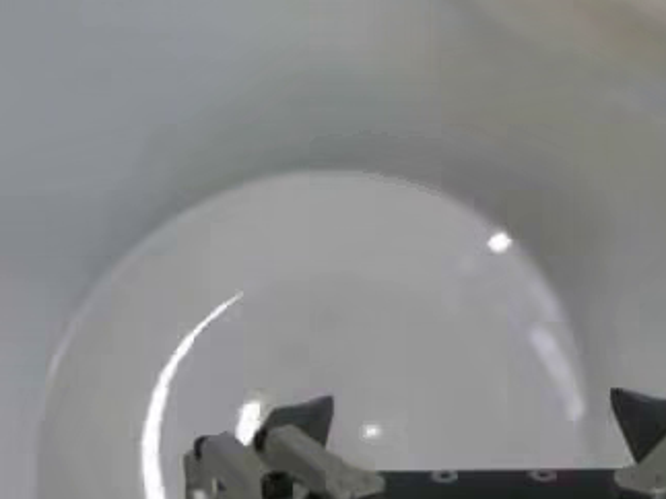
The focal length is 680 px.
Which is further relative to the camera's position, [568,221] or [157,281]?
[568,221]

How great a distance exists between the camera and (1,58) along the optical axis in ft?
1.228

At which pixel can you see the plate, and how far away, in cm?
[318,314], 39.9 cm

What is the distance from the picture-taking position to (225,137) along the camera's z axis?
0.392 meters

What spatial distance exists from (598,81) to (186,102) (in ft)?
0.837

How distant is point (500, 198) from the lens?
1.372 ft

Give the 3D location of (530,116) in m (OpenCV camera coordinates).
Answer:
(0.125, -0.085, 0.418)

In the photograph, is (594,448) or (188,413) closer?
(188,413)

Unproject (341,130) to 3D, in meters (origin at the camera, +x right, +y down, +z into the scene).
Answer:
(0.006, -0.069, 0.402)

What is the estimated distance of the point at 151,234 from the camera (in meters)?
0.365

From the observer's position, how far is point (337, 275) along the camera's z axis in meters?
0.397

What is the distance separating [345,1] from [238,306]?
0.185 m

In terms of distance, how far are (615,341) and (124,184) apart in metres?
0.319

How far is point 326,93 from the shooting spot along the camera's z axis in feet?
1.309

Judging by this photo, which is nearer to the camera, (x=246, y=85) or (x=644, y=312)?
(x=246, y=85)

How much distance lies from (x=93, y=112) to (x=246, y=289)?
4.81 inches

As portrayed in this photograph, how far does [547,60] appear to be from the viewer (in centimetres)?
41.7

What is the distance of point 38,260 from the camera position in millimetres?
383
